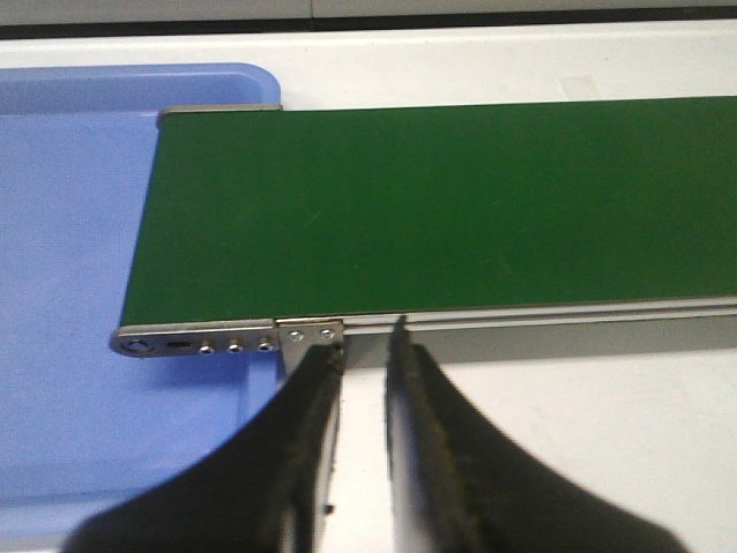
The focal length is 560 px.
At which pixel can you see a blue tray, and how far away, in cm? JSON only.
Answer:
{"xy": [68, 230], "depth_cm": 38.4}

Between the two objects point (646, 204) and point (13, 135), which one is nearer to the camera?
point (646, 204)

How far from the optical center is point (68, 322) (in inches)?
13.81

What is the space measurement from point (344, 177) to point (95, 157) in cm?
20.7

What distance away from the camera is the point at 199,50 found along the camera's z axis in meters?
0.491

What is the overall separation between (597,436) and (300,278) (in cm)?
19.3

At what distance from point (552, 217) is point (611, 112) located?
4.01 inches

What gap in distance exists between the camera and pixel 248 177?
0.331 m

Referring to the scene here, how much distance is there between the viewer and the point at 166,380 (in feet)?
1.101

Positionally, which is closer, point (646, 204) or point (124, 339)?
point (124, 339)

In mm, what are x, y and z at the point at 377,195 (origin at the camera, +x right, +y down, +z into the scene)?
(5, -47, 327)

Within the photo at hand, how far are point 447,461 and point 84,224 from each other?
1.240 ft

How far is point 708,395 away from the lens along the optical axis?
0.345 meters

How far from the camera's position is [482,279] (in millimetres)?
301

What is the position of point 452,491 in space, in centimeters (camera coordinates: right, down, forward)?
(1.0, 2.5, 6.9)

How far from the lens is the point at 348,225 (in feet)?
1.034

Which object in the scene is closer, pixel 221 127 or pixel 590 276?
pixel 590 276

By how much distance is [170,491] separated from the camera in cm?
6.7
